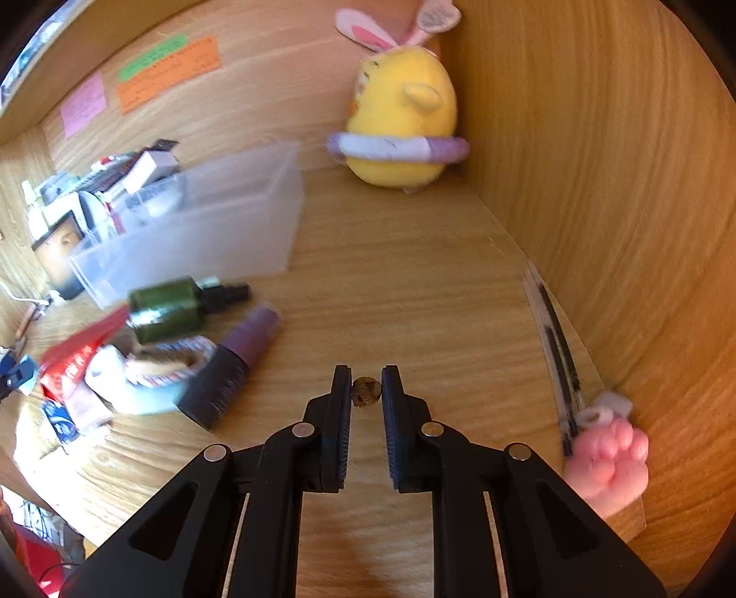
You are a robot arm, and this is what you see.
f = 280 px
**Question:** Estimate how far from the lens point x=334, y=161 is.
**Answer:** Estimated at 405 mm.

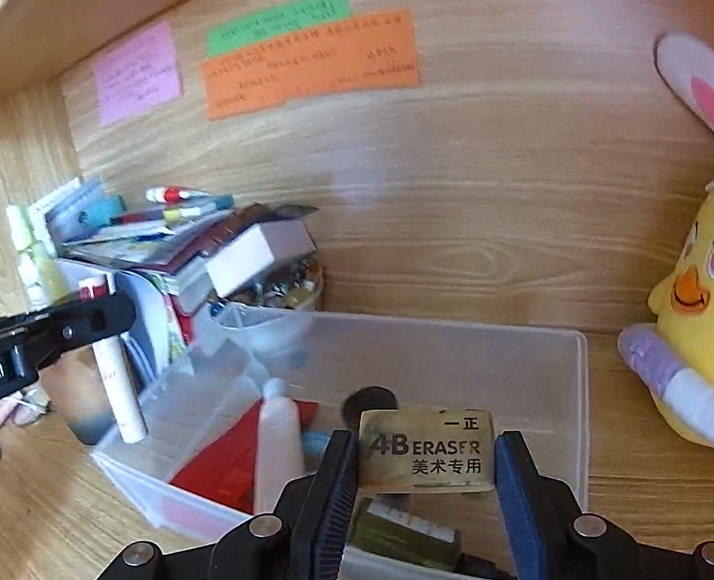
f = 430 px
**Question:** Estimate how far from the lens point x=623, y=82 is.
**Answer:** Estimated at 238 mm.

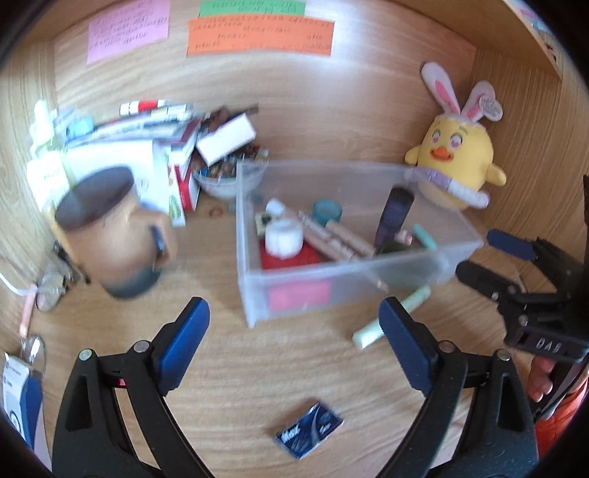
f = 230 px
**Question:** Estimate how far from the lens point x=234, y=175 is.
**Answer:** Estimated at 271 mm.

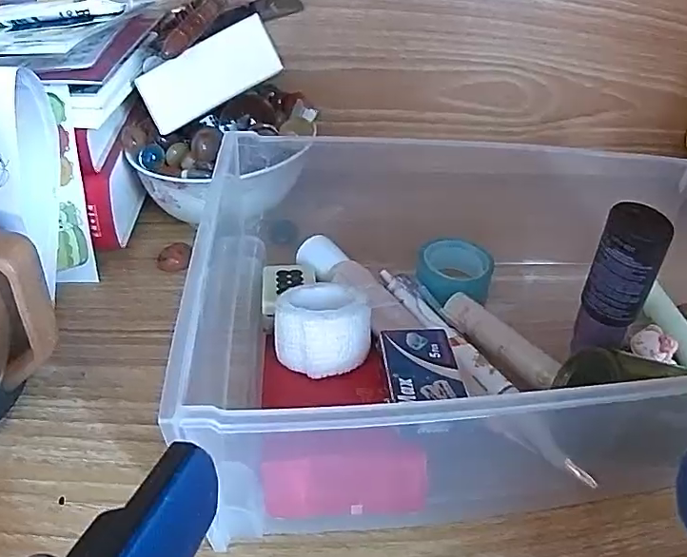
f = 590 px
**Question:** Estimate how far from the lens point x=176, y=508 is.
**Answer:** Estimated at 96 mm.

